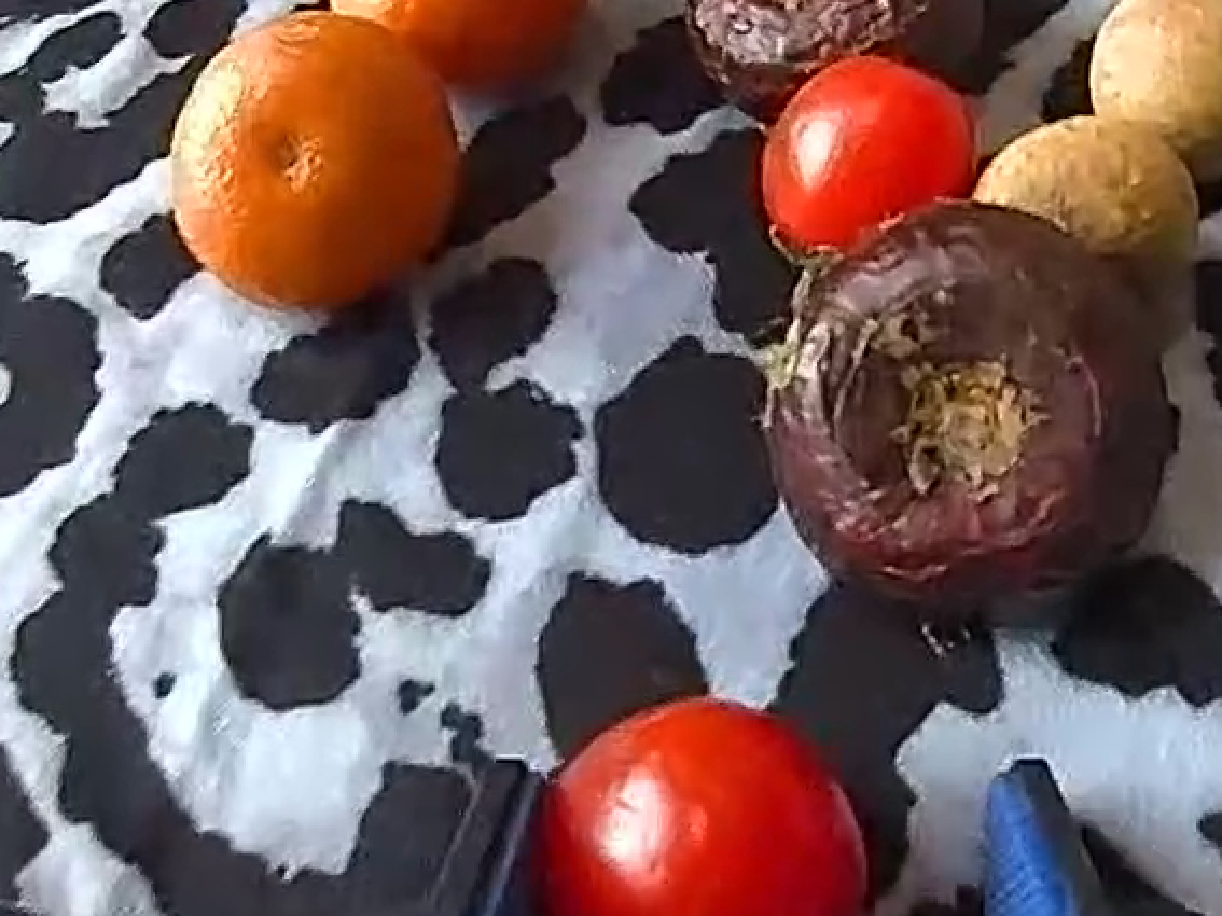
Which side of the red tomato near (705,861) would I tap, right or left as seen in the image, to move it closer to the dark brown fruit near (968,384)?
left
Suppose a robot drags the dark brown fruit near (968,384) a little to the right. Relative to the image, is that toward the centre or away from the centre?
away from the centre
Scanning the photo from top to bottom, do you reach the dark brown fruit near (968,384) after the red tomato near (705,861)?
no
